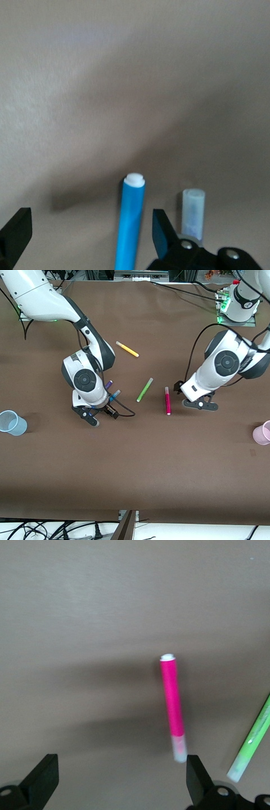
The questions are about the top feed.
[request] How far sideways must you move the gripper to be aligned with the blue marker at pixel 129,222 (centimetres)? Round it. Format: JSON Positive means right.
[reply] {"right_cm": 3}
